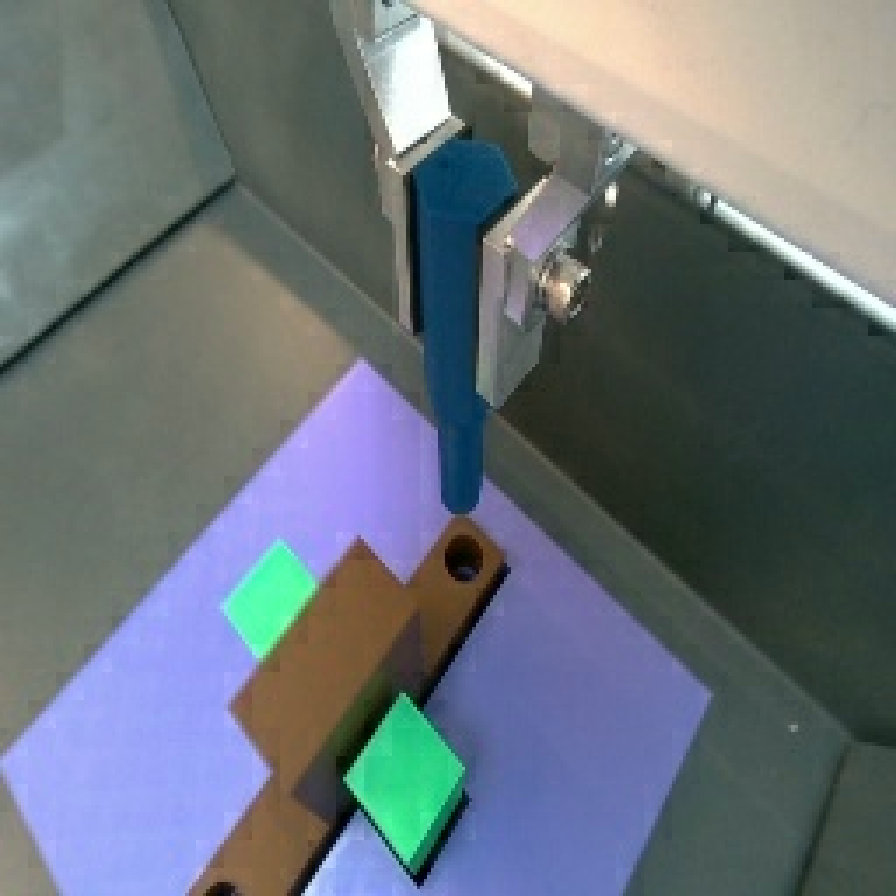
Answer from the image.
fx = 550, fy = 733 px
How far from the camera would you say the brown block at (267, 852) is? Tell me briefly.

It's about 21.8 centimeters away.

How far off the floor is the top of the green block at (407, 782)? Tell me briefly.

It reaches 10.7 centimeters.

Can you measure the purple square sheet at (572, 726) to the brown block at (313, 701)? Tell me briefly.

I'd say 12.7 centimeters.

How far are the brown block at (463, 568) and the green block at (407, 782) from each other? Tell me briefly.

Straight line: 10.9 centimeters.

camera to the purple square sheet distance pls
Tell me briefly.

Around 24.5 centimeters.

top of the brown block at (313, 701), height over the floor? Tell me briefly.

It reaches 13.3 centimeters.

